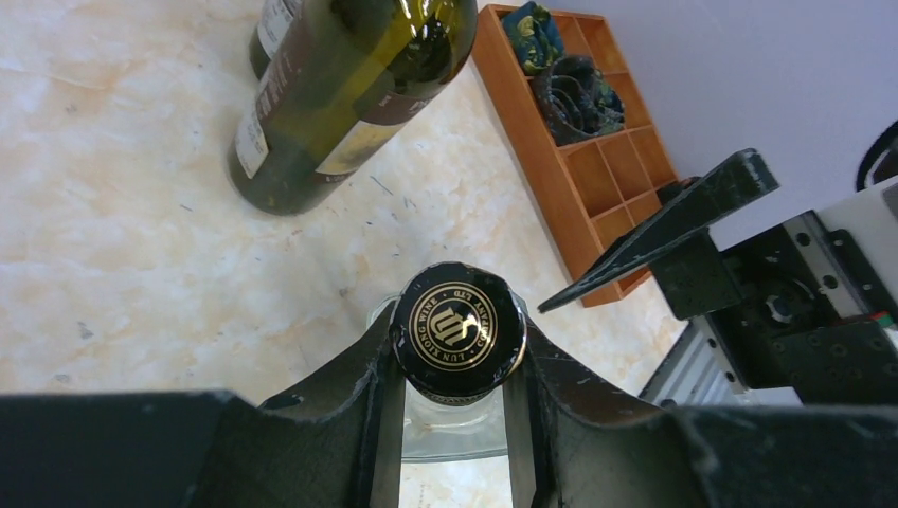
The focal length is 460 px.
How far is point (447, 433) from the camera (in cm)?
34.7
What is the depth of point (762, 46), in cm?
54.7
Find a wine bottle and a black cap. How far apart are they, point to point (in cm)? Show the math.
Wine bottle: at (372, 53), depth ~ 18.9 cm
Black cap: at (460, 322), depth ~ 9.8 cm
Gap across the image ~ 10.4 cm
Depth gap = 18.9 - 9.8 = 9.1 cm
Straight-line distance = sqrt(gap across the image**2 + depth gap**2) = sqrt(10.4**2 + 9.1**2) = 13.8 cm
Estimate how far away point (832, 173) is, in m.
0.546
